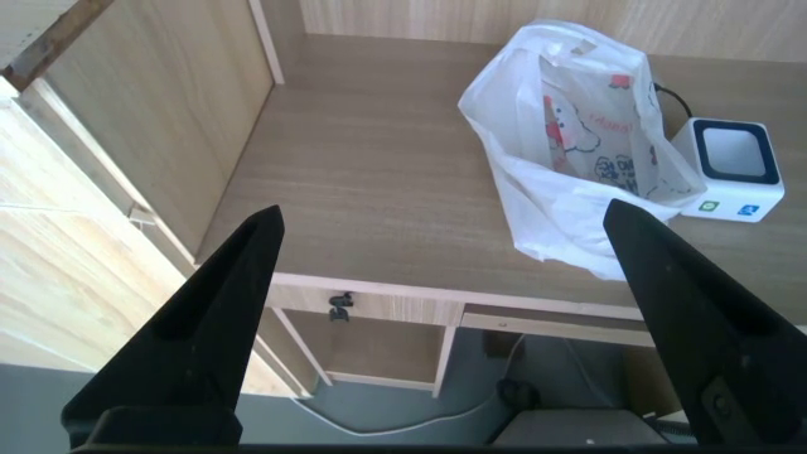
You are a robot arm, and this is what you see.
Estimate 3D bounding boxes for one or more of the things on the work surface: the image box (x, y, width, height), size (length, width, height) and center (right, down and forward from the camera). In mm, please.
1. white plastic bag: [459, 20, 246, 260]; [309, 230, 114]; [191, -92, 493] mm

